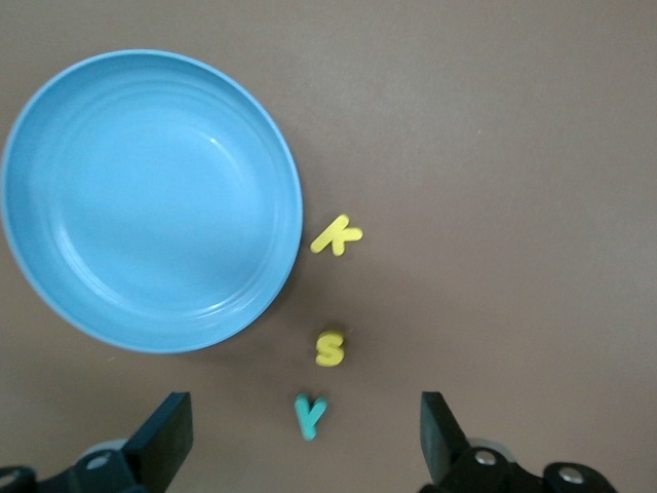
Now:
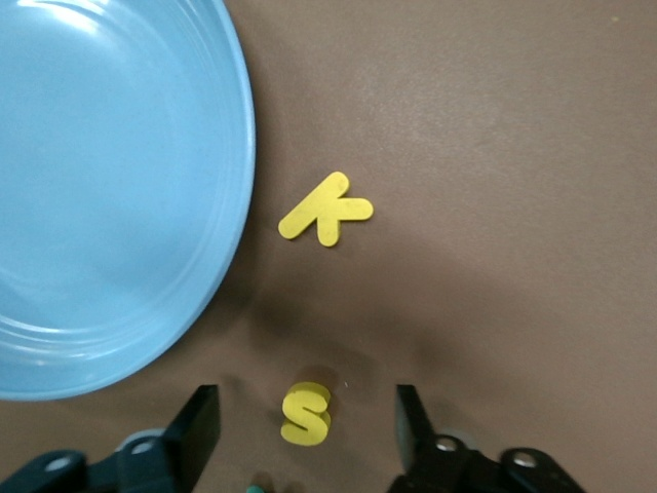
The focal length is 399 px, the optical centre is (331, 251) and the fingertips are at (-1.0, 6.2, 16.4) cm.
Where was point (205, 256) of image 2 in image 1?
[272, 264]
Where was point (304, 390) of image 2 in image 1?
[328, 334]
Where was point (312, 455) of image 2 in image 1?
[334, 372]
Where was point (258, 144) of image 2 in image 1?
[303, 201]
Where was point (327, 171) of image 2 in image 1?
[336, 213]
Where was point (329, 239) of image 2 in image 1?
[338, 252]
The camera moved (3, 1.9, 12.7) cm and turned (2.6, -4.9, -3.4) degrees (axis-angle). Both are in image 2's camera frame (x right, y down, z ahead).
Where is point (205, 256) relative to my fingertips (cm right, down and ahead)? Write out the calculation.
Same point in image 1: (272, 264)
Lens distortion: small
Corrected for the turn = (272, 264) rotated by (-2.6, 4.9, 3.4) degrees = (305, 279)
Shift in x = 305 - 205 = 100 px
Pixels from centre = 305 - 331 = -26 px
Depth = (focal length · move right - pixels from centre · move ahead) / shift = (399 · 3 - (-26) · 12.7) / 100 = (1197 - (-330.2)) / 100 = 1527.2 / 100 = 15.3 cm
Right of the camera = (x - centre x) · depth / focal length = (205 - 331) · 15.3 / 399 = -4.8 cm
Down from the camera = (y - centre y) · depth / focal length = (256 - 251) · 15.3 / 399 = 0.2 cm
Offset = (right, down, depth) - fingertips = (-4.8, 0.2, 15.3) - (-1.0, 6.2, 16.4) = (-3.8, -6.0, -1.1) cm
Between the fingers? no
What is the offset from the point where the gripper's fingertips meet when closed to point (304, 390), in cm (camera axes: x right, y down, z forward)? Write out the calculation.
Same point in image 1: (328, 334)
Lens distortion: small
Corrected for the turn = (328, 334) rotated by (-2.6, 4.9, 3.4) degrees = (357, 354)
Shift in x = 357 - 304 = 53 px
Pixels from centre = 357 - 331 = 26 px
Depth = (focal length · move right - pixels from centre · move ahead) / shift = (399 · 3 - 26 · 12.7) / 53 = (1197 - 330.2) / 53 = 866.8 / 53 = 16.4 cm
Right of the camera = (x - centre x) · depth / focal length = (304 - 331) · 16.4 / 399 = -1.1 cm
Down from the camera = (y - centre y) · depth / focal length = (390 - 251) · 16.4 / 399 = 5.7 cm
Offset = (right, down, depth) - fingertips = (-1.1, 5.7, 16.4) - (-1.0, 6.2, 16.4) = (-0.1, -0.5, 0.0) cm
Between the fingers? yes
